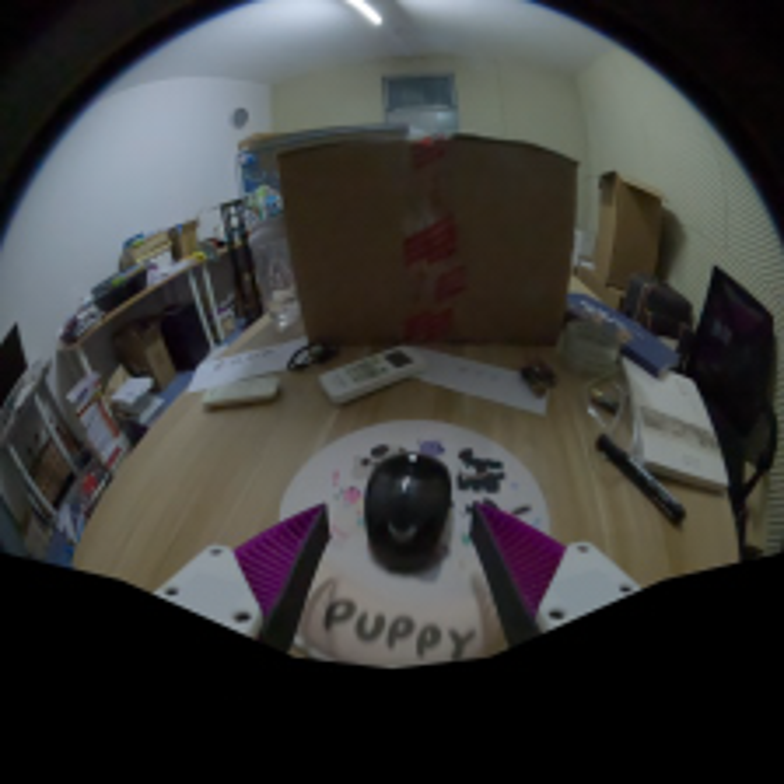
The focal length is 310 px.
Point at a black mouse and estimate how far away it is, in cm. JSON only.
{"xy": [411, 495], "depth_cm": 21.1}
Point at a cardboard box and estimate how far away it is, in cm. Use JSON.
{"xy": [460, 239], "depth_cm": 36.9}
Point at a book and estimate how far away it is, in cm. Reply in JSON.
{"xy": [638, 344], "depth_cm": 40.1}
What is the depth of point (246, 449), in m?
0.31
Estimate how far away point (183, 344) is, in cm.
177.1
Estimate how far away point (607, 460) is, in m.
0.26
